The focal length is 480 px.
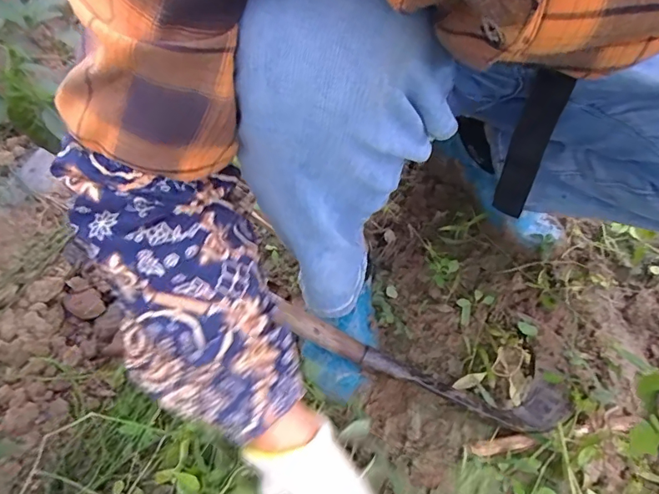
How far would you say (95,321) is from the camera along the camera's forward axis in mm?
586

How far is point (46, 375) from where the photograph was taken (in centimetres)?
52.3

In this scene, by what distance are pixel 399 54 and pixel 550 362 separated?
459 mm

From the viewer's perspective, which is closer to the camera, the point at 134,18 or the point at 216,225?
the point at 134,18

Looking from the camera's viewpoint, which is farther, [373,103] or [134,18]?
[373,103]

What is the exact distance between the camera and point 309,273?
416mm

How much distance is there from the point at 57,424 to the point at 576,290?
2.002ft

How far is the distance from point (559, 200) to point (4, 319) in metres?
0.659

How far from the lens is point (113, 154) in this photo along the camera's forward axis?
0.279 meters

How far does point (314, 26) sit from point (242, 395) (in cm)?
22.6

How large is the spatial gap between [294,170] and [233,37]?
0.074 meters

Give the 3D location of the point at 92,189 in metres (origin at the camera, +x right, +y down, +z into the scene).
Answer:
(-0.141, -0.034, 0.283)

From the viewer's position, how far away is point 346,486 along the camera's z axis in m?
0.328

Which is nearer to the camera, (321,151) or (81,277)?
(321,151)

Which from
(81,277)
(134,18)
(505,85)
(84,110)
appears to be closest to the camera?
(134,18)

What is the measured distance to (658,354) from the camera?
22.13 inches

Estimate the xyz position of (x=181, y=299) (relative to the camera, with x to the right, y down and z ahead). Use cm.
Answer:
(-9.5, 3.4, 30.6)

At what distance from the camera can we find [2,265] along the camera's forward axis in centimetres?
59.4

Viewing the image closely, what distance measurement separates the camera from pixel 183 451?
47.7cm

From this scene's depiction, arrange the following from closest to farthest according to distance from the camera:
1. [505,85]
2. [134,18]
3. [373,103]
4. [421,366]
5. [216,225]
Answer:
[134,18]
[373,103]
[216,225]
[505,85]
[421,366]

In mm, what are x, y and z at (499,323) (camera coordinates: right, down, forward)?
(215, 97, 605)

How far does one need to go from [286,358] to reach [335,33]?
0.222 m

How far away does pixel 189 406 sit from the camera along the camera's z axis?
1.012 ft
